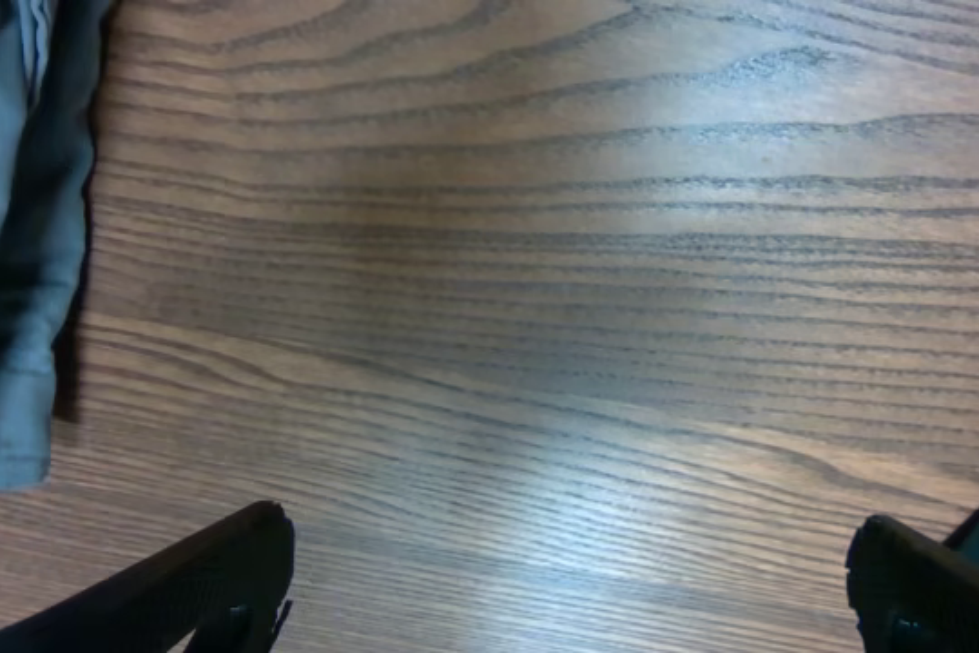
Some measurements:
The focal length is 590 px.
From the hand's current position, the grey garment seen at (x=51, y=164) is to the left.
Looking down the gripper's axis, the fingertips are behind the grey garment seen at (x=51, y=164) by 100 millimetres.
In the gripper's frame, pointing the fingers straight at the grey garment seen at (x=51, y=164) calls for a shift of 150 millimetres left and 41 millimetres up.
